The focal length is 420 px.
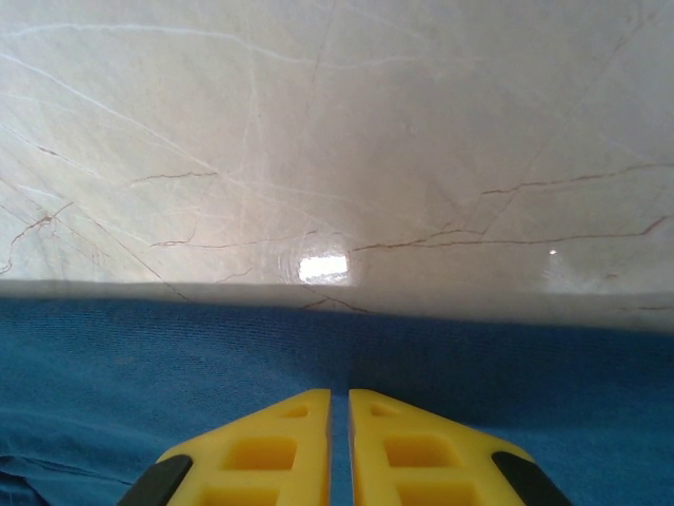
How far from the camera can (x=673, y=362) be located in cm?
7.0

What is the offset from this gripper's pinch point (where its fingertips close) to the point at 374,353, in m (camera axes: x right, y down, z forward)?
(0.008, -0.012, 0.002)

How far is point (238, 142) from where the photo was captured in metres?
0.079

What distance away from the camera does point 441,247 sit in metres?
0.077

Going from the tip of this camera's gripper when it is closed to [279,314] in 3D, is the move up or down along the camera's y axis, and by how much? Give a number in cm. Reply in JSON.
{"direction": "up", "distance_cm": 2.1}

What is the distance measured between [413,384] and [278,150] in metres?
0.059

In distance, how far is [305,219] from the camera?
0.274ft

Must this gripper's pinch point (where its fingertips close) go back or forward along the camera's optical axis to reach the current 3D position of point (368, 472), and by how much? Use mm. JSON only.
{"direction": "back", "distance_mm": 34}

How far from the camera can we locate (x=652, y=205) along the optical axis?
2.39 inches

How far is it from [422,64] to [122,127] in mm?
63

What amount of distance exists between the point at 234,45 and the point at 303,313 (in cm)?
5.7

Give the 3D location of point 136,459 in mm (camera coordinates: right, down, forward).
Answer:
(-82, 86, 172)

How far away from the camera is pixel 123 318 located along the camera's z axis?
0.392 feet

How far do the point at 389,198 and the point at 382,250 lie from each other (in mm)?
11

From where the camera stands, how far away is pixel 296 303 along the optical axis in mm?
98

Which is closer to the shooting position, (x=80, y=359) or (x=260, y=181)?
(x=260, y=181)

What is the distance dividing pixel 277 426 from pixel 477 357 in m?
0.043

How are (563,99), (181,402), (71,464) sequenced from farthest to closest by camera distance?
1. (71,464)
2. (181,402)
3. (563,99)

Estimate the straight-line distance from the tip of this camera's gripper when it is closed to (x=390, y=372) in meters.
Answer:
0.014

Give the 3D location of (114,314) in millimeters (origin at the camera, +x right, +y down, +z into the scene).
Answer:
(-64, 18, 121)

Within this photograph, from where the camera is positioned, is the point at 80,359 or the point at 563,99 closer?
the point at 563,99

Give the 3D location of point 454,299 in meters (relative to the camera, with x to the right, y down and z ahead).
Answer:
(0.024, 0.009, 0.082)

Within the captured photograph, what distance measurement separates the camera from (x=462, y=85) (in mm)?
61

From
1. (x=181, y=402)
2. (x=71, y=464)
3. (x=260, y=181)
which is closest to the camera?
(x=260, y=181)

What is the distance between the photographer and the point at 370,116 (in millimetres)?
68

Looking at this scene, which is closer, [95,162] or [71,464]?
[95,162]
